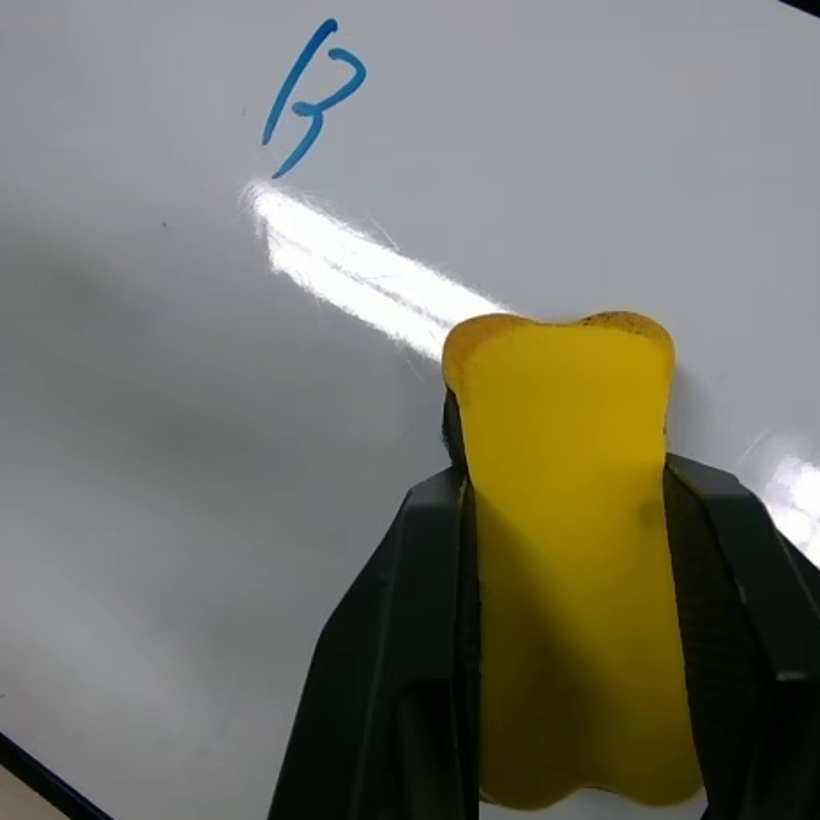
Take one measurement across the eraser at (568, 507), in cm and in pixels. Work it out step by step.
Physical span: about 6.4 cm
Edges: (557, 322), (586, 789)
Span in pixels = sqrt((586 - 557)^2 + (789 - 322)^2) = 468 px
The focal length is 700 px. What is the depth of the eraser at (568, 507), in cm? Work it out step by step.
Distance = focal length * physical span / span in pixels = 700 * 6.4 / 468 = 9.6 cm
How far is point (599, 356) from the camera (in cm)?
10.2
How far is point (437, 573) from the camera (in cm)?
7.2
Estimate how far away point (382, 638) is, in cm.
6.6
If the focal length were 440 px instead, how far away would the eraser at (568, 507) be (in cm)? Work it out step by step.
Distance = focal length * physical span / span in pixels = 440 * 6.4 / 468 = 6.0 cm
